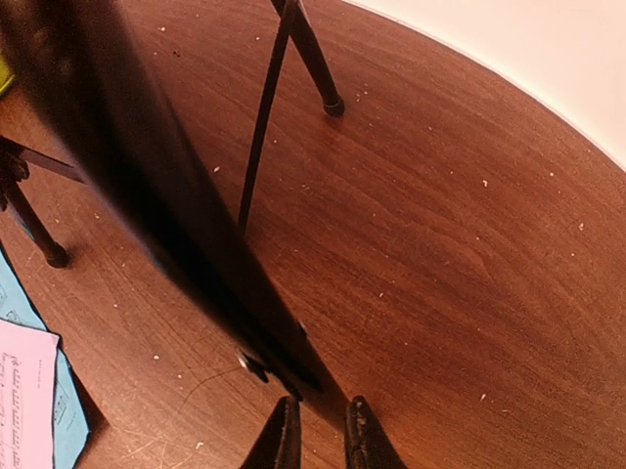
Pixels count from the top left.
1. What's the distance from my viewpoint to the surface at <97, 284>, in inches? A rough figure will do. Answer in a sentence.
From the viewpoint of this photo, the surface at <97, 284> is 9 inches away.
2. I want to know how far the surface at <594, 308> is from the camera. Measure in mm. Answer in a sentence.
The estimated depth of the surface at <594, 308> from the camera is 217 millimetres.
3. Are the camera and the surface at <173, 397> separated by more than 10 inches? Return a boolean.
False
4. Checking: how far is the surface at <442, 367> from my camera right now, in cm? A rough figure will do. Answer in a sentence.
The distance from the camera to the surface at <442, 367> is 20 centimetres.
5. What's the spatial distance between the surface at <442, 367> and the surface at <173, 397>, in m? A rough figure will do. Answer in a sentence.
The real-world distance between the surface at <442, 367> and the surface at <173, 397> is approximately 0.18 metres.
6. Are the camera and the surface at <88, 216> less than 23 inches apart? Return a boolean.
True
